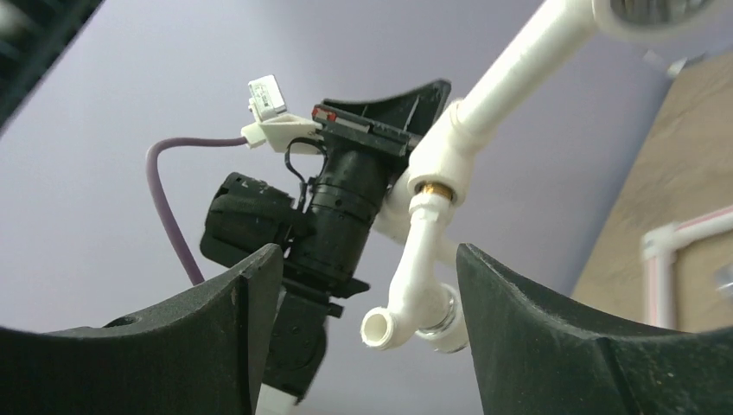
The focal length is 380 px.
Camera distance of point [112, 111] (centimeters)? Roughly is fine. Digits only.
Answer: 59
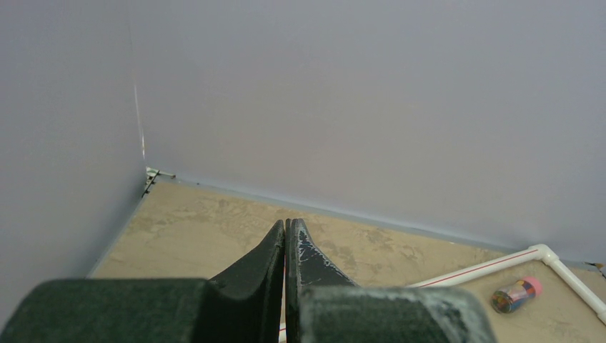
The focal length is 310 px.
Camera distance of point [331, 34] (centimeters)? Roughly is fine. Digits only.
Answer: 47
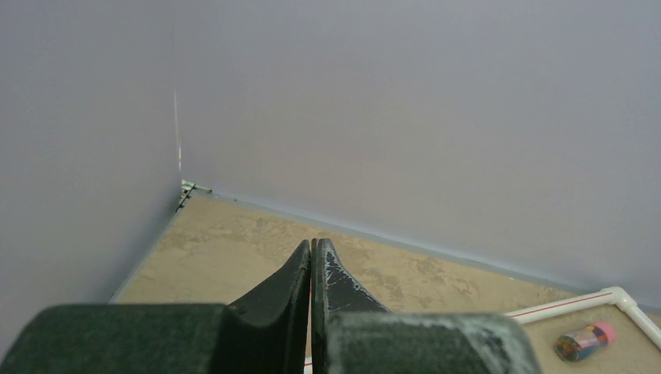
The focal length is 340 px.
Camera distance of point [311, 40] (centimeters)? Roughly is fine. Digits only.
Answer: 48
